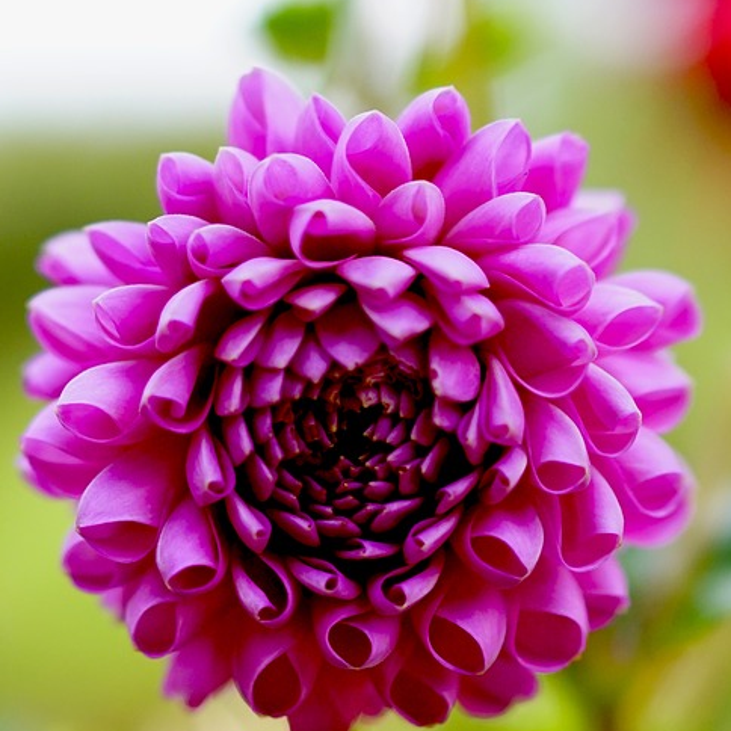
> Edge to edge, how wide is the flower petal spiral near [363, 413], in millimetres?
About 79 millimetres
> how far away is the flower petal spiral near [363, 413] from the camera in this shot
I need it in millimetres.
About 249 millimetres
